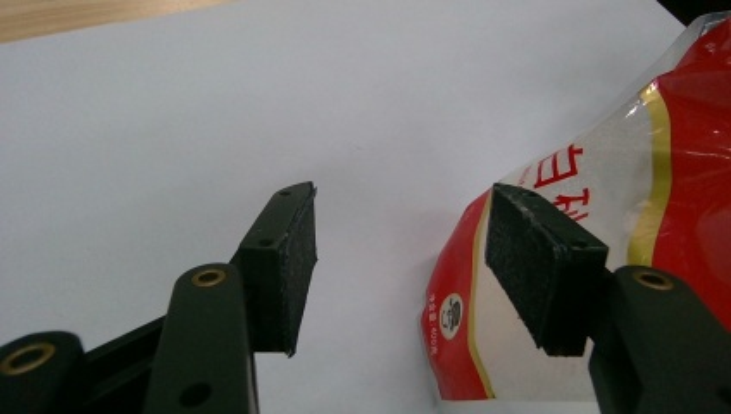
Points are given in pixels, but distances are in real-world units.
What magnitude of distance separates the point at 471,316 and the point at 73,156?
0.231 m

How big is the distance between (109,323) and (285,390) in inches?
3.59

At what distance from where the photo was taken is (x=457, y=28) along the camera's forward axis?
14.09 inches

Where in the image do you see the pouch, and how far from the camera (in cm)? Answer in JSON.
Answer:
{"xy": [656, 173], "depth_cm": 12.2}

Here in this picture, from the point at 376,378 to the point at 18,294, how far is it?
180 millimetres

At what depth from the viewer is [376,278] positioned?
225 mm

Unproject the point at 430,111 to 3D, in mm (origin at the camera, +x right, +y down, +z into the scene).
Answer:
(51, -77, 299)

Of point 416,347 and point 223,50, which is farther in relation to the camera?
point 223,50

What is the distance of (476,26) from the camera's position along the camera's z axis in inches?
14.48

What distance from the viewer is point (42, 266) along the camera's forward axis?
18.4 cm

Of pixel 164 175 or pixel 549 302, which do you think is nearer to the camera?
pixel 549 302

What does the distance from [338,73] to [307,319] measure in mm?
188

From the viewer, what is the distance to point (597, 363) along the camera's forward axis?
2.75 inches

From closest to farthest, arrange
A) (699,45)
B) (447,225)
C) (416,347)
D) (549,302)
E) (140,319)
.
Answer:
1. (549,302)
2. (699,45)
3. (140,319)
4. (416,347)
5. (447,225)

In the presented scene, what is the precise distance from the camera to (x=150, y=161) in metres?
0.221

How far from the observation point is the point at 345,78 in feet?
0.954

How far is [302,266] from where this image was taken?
0.089 meters

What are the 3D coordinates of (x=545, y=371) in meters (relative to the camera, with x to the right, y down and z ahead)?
(0.061, 0.056, 0.127)
